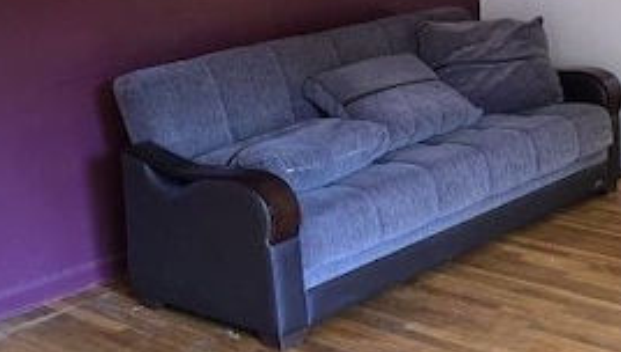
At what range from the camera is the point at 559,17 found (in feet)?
16.4

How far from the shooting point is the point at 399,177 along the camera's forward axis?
360 centimetres

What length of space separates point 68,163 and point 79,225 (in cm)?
25

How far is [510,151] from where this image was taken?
396 centimetres

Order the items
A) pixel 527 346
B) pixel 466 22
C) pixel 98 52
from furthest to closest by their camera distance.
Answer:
pixel 466 22
pixel 98 52
pixel 527 346

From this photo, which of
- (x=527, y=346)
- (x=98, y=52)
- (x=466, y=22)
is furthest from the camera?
(x=466, y=22)

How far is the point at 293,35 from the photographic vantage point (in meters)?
4.55

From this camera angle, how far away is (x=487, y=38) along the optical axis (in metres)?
4.48

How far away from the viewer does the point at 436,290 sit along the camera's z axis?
3.75 meters

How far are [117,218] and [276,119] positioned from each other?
734 mm

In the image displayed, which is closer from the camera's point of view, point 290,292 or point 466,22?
point 290,292

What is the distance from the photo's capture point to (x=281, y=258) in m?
3.27

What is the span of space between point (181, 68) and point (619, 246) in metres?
1.76

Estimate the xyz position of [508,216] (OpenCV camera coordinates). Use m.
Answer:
(0.76, 0.16, 4.06)

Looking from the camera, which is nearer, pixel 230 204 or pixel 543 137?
pixel 230 204

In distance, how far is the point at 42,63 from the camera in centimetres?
383

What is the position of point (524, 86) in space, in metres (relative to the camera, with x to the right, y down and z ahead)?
(0.90, -0.37, 4.39)

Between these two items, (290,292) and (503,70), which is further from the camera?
(503,70)

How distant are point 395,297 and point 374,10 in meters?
1.66

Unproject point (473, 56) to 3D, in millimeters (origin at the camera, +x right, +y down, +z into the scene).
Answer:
(691, -504, 4439)

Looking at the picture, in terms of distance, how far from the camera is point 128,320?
148 inches

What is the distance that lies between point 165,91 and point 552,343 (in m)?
1.56

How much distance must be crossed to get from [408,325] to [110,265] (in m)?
1.28
